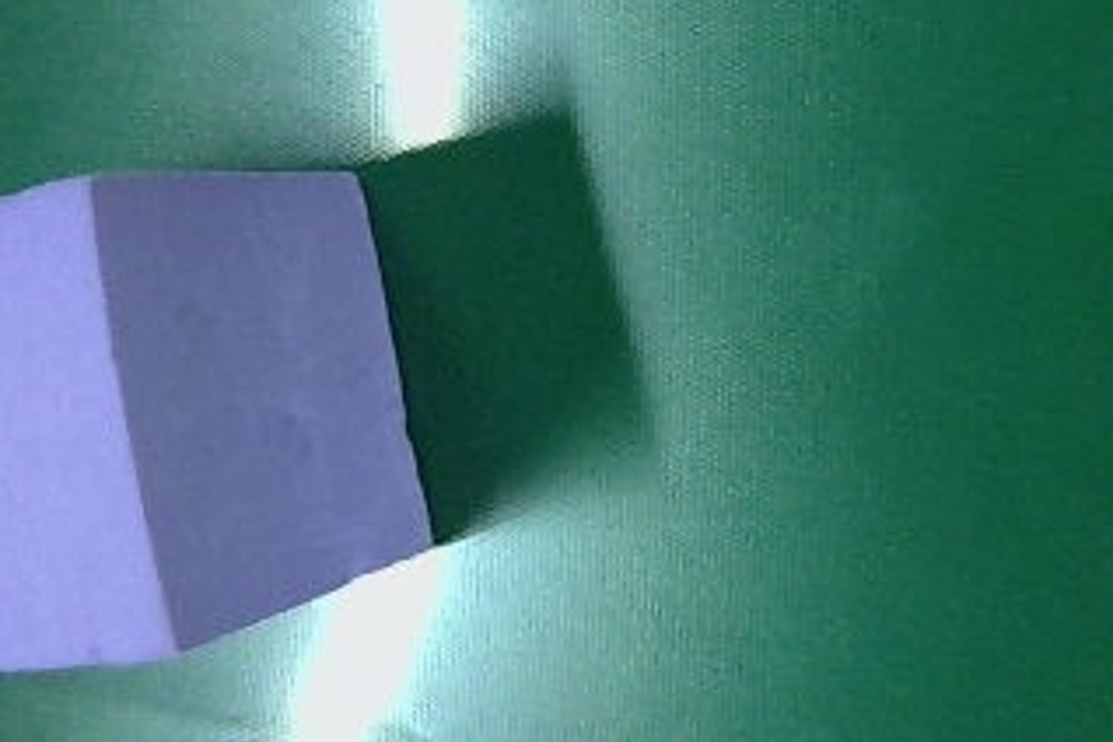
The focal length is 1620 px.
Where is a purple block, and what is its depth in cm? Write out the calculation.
Position in the image: (99, 425)
Edge pixels: (43, 185), (137, 659)
Span in the image = √((137 − 43)² + (659 − 185)²) = 483 px
Real span ≈ 5.8 cm
Depth = focal length × real span ÷ span in the image = 1620 × 5.8 ÷ 483 = 19.5 cm
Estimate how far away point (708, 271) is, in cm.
22.6
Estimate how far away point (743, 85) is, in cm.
22.4
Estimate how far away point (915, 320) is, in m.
0.216
